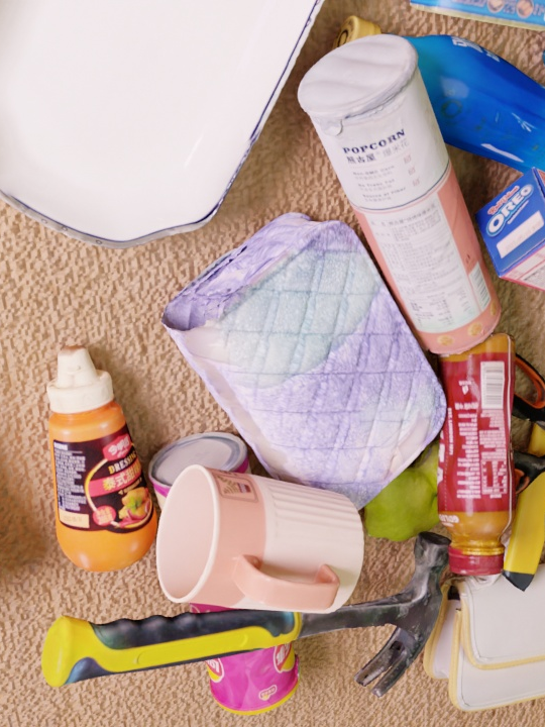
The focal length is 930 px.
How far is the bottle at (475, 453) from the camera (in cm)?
68.1
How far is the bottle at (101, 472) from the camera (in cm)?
60.6
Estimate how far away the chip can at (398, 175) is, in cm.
59.3
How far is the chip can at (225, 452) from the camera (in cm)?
67.5
